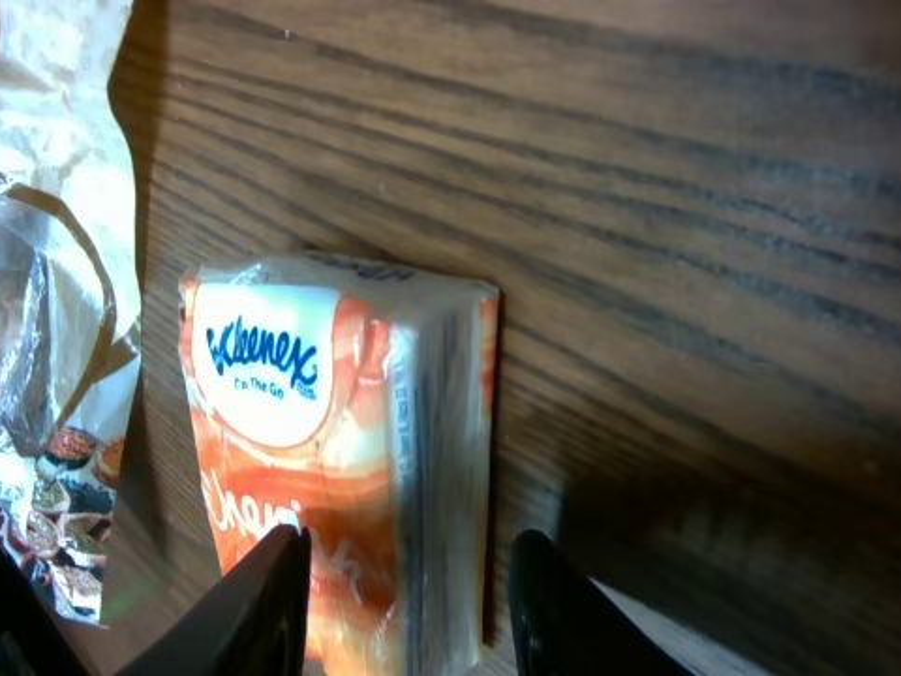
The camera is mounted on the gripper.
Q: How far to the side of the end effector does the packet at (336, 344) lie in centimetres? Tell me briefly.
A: Looks like 1.0 cm to the left.
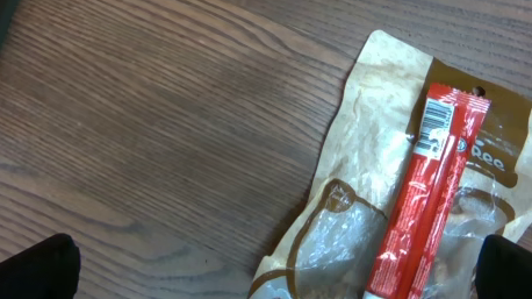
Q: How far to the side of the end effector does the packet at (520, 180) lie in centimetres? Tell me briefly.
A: Looks like 14.6 cm to the right.
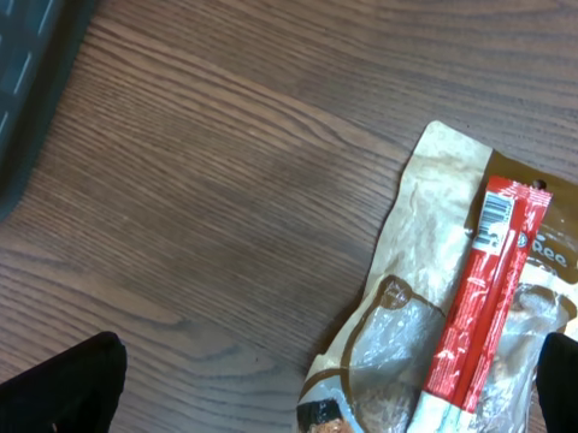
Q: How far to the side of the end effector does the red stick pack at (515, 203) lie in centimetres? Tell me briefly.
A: Looks like 10.4 cm to the right.
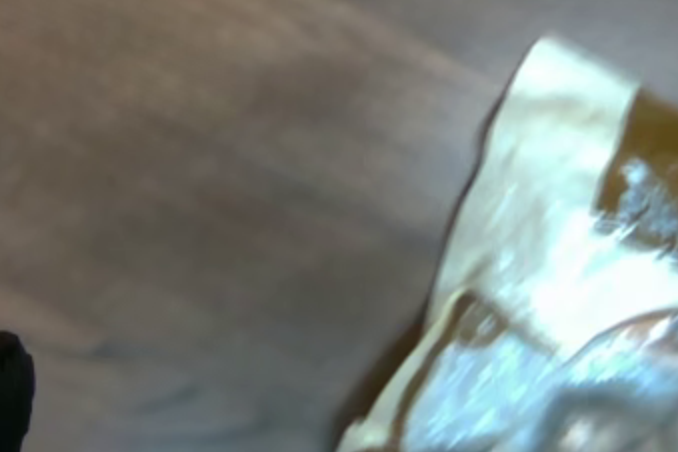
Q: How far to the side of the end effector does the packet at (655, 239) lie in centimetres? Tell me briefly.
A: Looks like 10.1 cm to the right.
